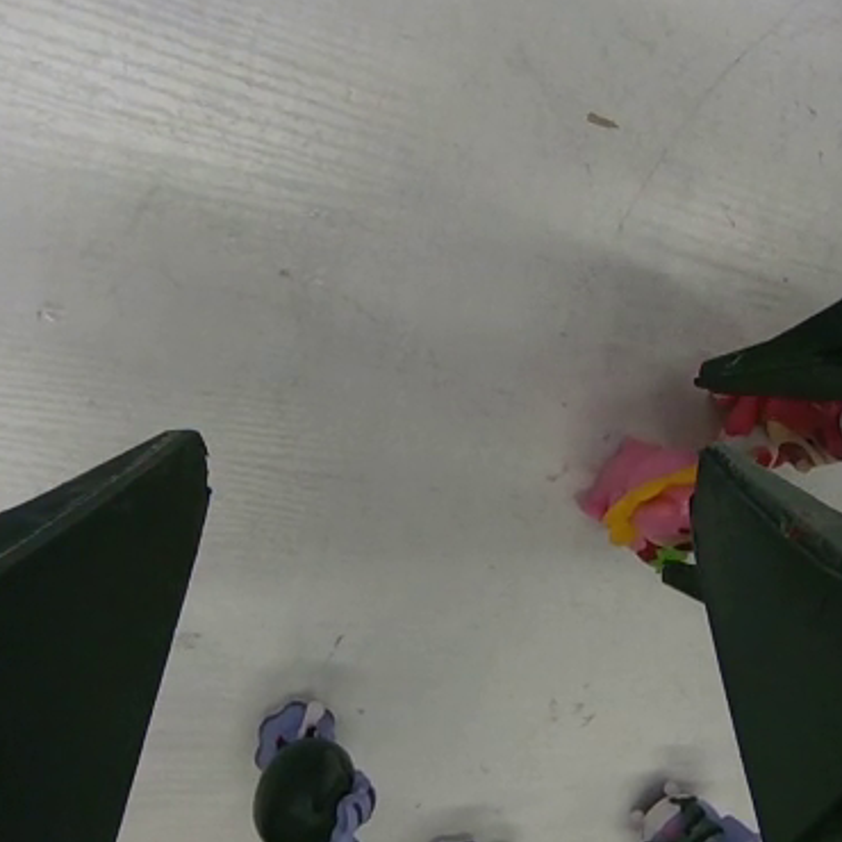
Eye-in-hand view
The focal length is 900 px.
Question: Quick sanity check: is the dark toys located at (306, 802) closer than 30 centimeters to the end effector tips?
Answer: Yes

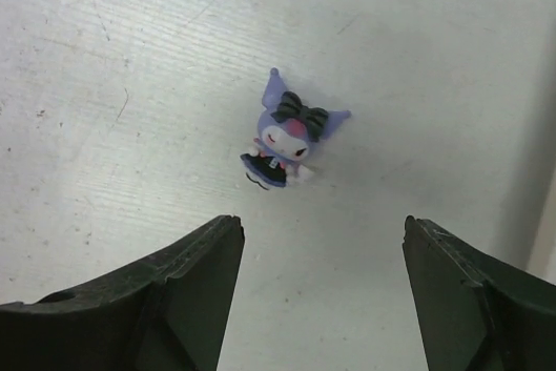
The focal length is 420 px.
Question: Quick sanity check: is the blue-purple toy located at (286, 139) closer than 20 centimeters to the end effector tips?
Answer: Yes

